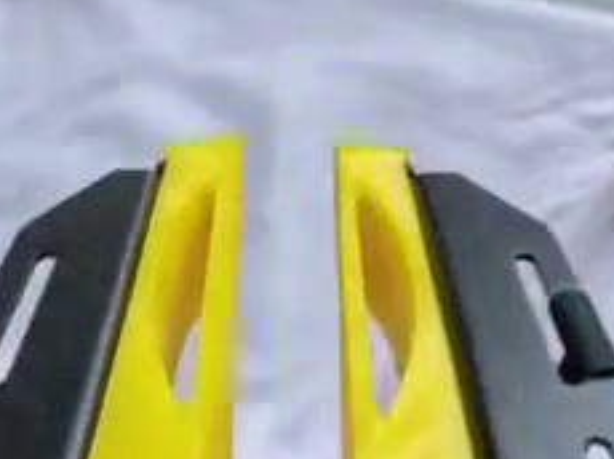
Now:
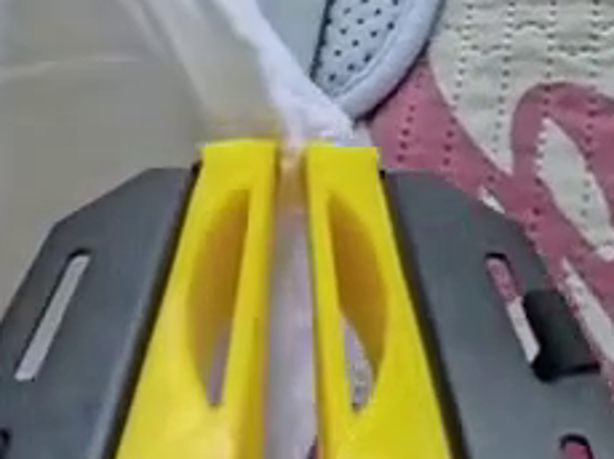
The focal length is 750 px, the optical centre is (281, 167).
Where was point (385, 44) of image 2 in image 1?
out of view
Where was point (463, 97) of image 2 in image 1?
out of view
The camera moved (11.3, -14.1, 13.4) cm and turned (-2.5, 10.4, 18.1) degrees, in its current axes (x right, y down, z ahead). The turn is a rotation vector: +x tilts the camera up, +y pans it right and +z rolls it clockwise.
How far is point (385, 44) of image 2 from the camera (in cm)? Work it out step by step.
Same point in image 1: out of view, so can't triangulate
Depth ~ 27.3 cm
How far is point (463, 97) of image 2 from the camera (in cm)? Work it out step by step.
Same point in image 1: out of view, so can't triangulate
Depth ~ 25.8 cm
